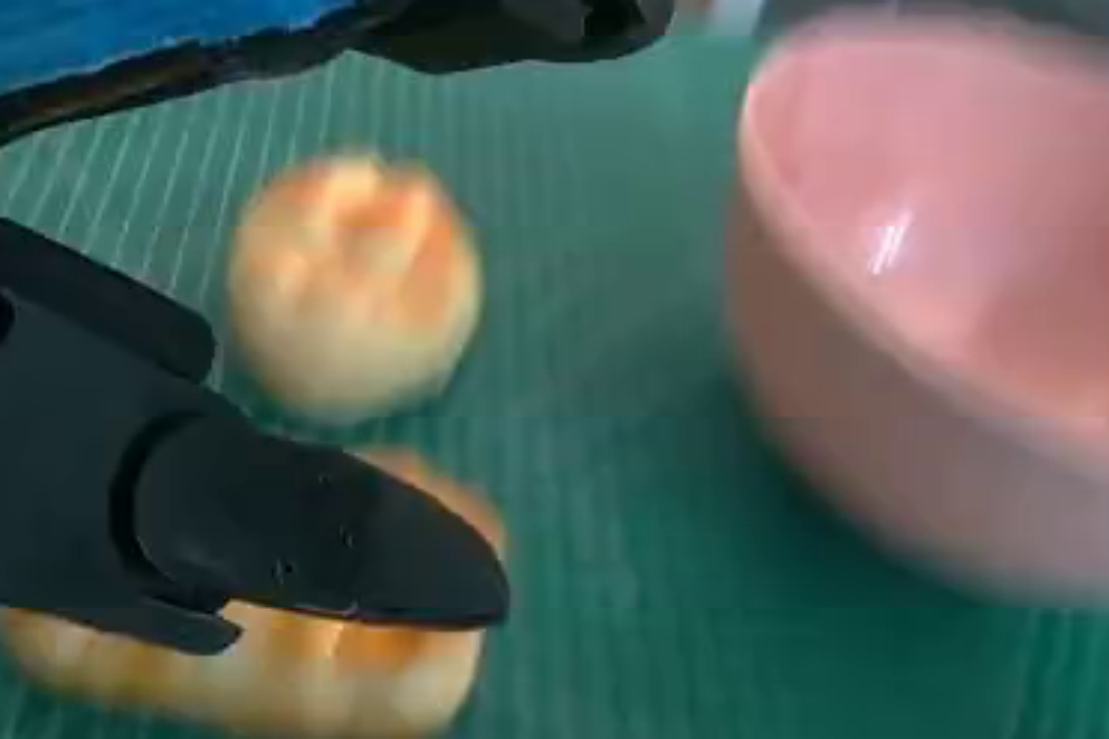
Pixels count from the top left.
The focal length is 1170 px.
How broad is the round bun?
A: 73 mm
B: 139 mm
A: 73 mm

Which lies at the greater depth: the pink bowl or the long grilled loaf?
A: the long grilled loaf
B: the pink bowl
B: the pink bowl

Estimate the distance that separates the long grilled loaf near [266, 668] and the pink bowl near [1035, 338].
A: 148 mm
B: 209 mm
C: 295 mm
C: 295 mm

